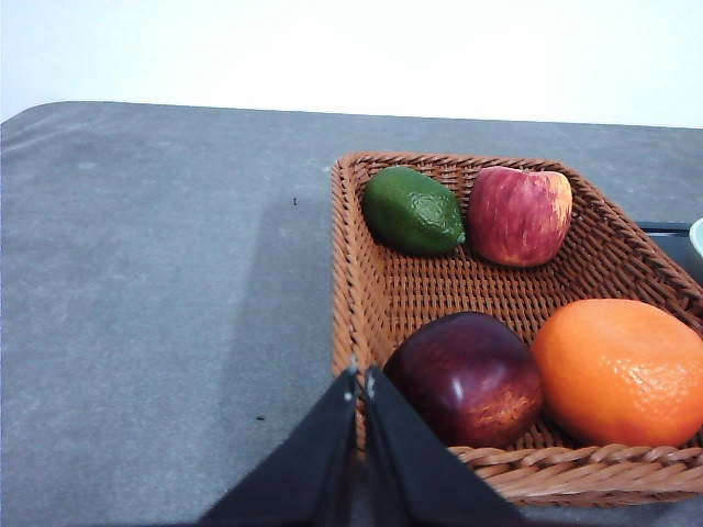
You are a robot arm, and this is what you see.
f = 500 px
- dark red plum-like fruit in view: yes
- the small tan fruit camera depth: can't see any small tan fruit
